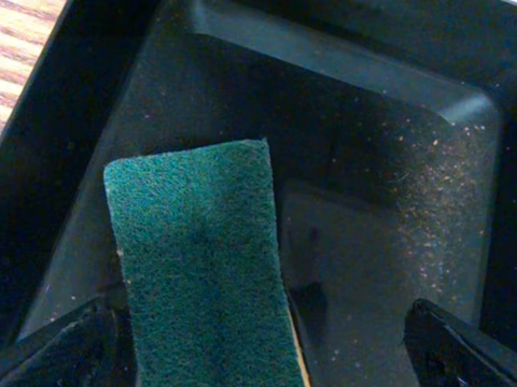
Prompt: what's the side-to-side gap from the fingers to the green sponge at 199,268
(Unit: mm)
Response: Should be 21 millimeters left.

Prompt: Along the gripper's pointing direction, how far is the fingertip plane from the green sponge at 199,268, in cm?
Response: Approximately 2.9 centimeters.

